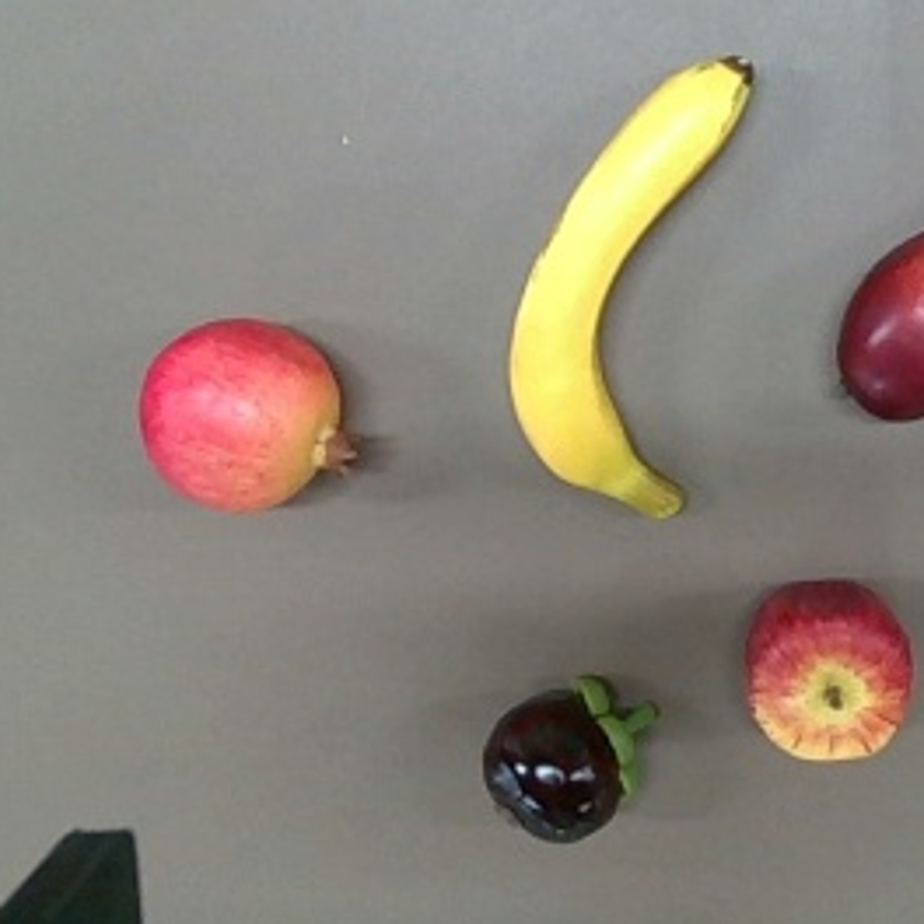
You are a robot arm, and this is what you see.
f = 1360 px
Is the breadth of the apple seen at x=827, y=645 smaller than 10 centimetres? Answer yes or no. yes
